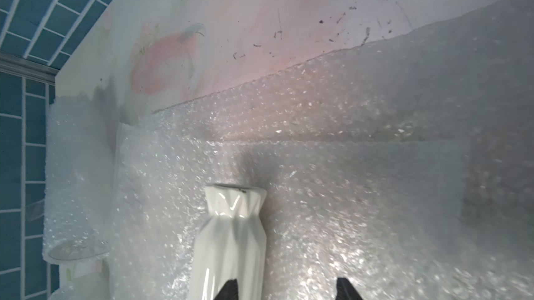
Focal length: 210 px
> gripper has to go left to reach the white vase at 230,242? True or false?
true
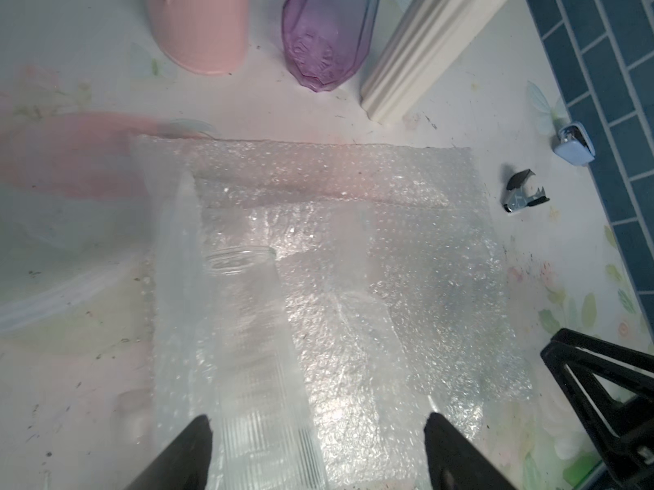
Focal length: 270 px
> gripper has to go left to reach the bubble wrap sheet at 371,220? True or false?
false
